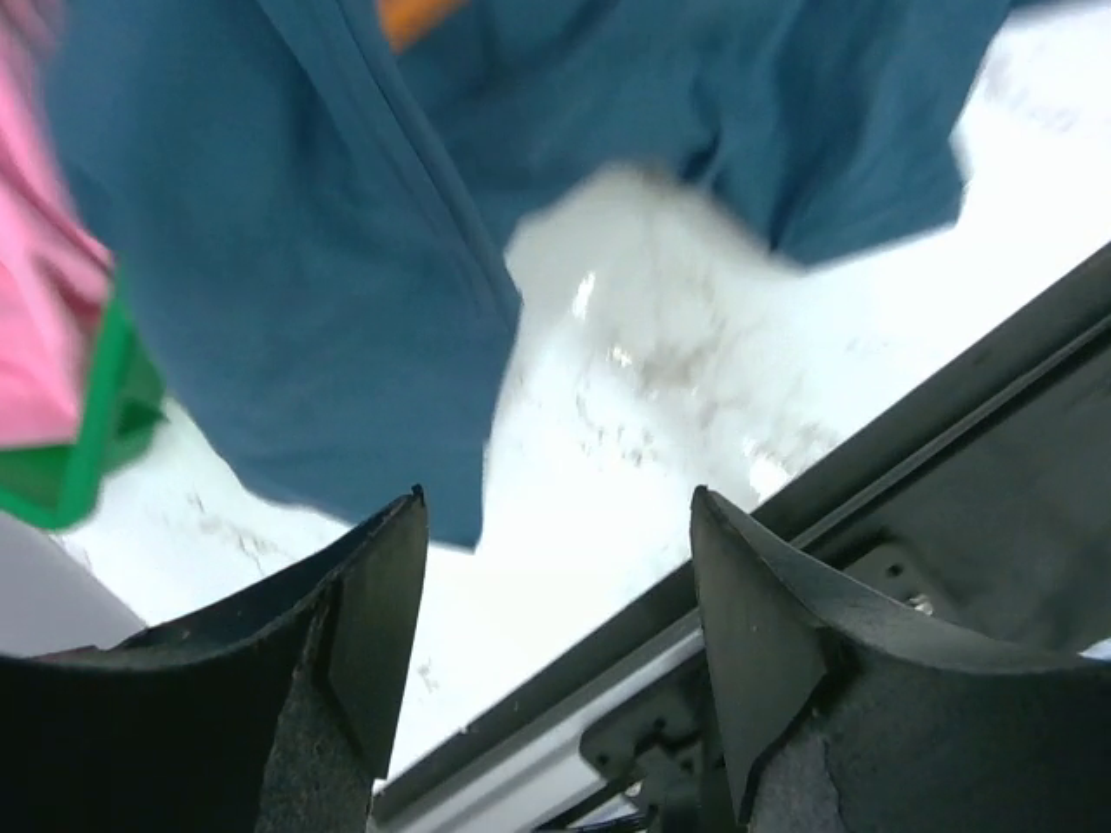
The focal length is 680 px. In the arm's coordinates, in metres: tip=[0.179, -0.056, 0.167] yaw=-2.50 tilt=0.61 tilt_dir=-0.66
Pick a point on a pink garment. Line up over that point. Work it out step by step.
Pink garment: pixel (56, 287)
Where the gripper would land: (629, 355)
Error right in the image ≈ -0.221 m
Error up in the image ≈ 0.035 m
Image right, in the arm's axes = (cos(yaw), sin(yaw)) = (cos(-2.50), sin(-2.50)) = (-0.801, -0.598)
Image up, in the arm's axes = (-sin(yaw), cos(yaw)) = (0.598, -0.801)
Move = error right * image right + error up * image up = -0.221 * (-0.801, -0.598) + 0.035 * (0.598, -0.801) = (0.198, 0.104) m
Target = tip + move = (0.179, -0.056) + (0.198, 0.104) = (0.377, 0.048) m
Length of the move = sqrt(0.198^2 + 0.104^2) = 0.224 m
Lined up before the move (within 0.02 m)? 0.224 >= 0.02, so no
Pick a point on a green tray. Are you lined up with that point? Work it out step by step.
Green tray: pixel (47, 485)
Where the gripper would land: (629, 355)
Error right in the image ≈ -0.261 m
Error up in the image ≈ -0.056 m
Image right, in the arm's axes = (cos(yaw), sin(yaw)) = (cos(-2.50), sin(-2.50)) = (-0.801, -0.598)
Image up, in the arm's axes = (-sin(yaw), cos(yaw)) = (0.598, -0.801)
Move = error right * image right + error up * image up = -0.261 * (-0.801, -0.598) + (-0.056) * (0.598, -0.801) = (0.176, 0.201) m
Target = tip + move = (0.179, -0.056) + (0.176, 0.201) = (0.355, 0.145) m
Length of the move = sqrt(0.176^2 + 0.201^2) = 0.267 m
Lined up (within 0.02 m)? 0.267 >= 0.02, so no
